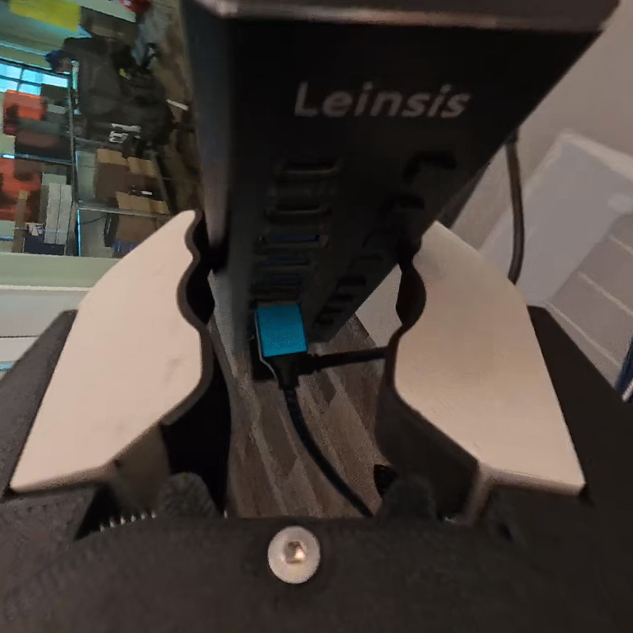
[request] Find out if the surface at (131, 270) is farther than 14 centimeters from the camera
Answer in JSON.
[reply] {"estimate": false}
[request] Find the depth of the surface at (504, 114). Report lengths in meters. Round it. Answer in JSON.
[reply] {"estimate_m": 0.06}
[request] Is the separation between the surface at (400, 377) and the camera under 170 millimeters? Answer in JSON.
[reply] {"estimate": true}
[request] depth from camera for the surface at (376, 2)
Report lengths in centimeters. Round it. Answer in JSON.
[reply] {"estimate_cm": 5}
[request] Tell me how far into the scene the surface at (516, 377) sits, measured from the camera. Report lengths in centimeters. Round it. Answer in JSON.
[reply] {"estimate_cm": 8}
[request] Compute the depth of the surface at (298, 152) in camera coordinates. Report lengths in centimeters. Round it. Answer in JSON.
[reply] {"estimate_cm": 7}
